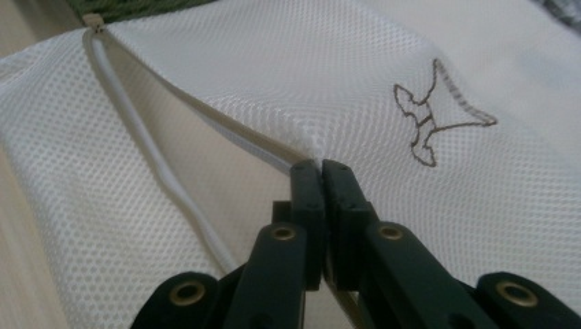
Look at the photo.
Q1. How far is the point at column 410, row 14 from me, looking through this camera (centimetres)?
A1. Approx. 29.7 cm

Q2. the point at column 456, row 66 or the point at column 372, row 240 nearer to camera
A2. The point at column 372, row 240

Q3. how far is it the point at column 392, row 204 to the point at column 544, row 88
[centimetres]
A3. Approx. 20.9 cm

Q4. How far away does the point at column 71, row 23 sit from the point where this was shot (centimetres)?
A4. Approx. 23.1 cm

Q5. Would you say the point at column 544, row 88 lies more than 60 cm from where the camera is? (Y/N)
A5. N

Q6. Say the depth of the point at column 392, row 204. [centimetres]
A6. Approx. 19.2 cm

